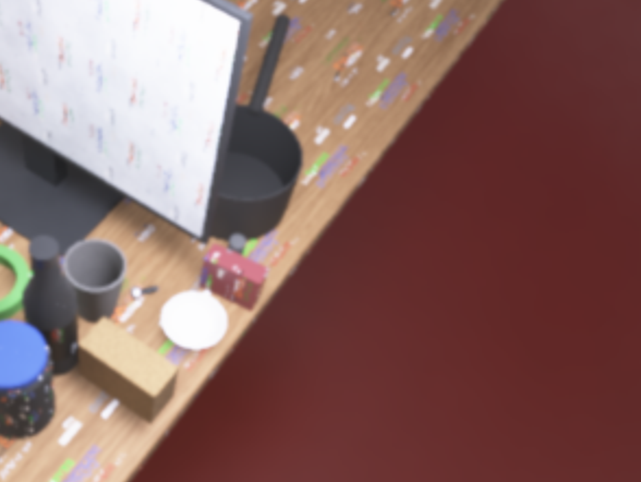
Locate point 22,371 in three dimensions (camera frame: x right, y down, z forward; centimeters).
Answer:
(-30.5, 13.3, 78.9)

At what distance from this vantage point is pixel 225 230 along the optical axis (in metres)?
1.102

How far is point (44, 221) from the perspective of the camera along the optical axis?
1.062 metres

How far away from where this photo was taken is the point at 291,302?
2178 millimetres

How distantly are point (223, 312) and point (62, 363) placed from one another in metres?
0.218

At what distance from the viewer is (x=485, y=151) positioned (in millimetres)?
2673

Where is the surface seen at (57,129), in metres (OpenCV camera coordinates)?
(-0.325, -0.139, 0.987)

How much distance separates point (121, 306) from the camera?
3.358 ft

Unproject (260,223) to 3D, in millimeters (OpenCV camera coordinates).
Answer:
(-82, -23, 1106)

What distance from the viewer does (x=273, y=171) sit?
3.976ft

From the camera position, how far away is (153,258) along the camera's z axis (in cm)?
107.9

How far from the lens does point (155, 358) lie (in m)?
0.902

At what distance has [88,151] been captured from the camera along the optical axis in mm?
986

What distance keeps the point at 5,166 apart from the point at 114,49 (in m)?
0.357
